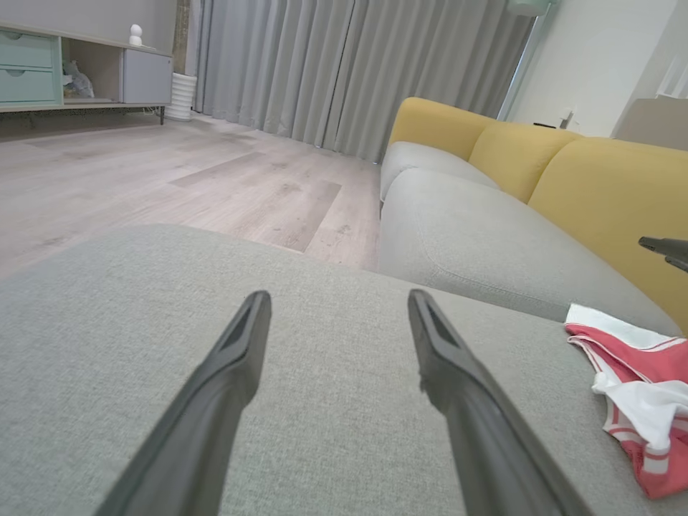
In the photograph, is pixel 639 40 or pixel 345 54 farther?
pixel 345 54

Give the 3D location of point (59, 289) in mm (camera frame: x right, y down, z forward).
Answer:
(-233, 26, 276)

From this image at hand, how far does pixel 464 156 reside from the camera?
268.4 centimetres

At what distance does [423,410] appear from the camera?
0.240m

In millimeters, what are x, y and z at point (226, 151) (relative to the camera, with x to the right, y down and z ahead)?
(-809, -730, 2420)

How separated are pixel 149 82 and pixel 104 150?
0.826 metres

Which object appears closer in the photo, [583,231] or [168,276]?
[168,276]

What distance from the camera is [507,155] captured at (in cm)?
195.9

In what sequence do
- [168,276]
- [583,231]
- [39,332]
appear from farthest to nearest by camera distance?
1. [583,231]
2. [168,276]
3. [39,332]

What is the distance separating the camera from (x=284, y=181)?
6.892ft

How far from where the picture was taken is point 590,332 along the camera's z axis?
16.06 inches

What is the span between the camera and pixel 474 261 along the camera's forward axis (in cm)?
65.6

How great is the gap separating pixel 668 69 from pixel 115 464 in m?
2.225

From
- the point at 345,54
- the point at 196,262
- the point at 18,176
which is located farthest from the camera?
the point at 345,54

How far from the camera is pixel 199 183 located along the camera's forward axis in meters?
1.691

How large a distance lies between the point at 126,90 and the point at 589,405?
2.700 meters

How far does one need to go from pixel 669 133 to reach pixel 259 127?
3.227 m

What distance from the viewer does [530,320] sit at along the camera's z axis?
16.94 inches

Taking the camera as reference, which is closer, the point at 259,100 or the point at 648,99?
the point at 648,99

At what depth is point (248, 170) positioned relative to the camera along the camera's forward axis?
2100 mm

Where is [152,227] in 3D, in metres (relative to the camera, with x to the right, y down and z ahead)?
(-0.238, -0.038, 0.431)

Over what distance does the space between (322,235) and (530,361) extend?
122.8cm

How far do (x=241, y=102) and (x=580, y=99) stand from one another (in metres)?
2.893
